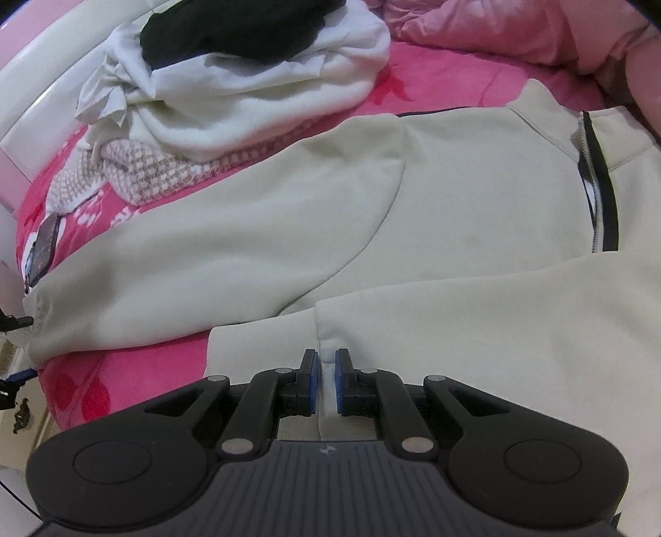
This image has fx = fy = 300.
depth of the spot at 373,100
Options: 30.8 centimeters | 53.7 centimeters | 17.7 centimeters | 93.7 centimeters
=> 30.8 centimeters
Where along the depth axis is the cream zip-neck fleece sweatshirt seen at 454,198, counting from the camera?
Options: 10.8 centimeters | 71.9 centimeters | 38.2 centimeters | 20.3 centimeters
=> 20.3 centimeters
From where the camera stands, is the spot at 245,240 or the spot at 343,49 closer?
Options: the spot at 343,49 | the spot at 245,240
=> the spot at 245,240
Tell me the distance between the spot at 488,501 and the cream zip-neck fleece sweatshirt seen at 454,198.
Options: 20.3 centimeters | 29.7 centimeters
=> 20.3 centimeters
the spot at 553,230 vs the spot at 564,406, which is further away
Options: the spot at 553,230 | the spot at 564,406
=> the spot at 553,230
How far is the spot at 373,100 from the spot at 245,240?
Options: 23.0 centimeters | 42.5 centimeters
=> 23.0 centimeters
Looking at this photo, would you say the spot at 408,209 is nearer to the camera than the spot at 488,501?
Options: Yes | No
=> No
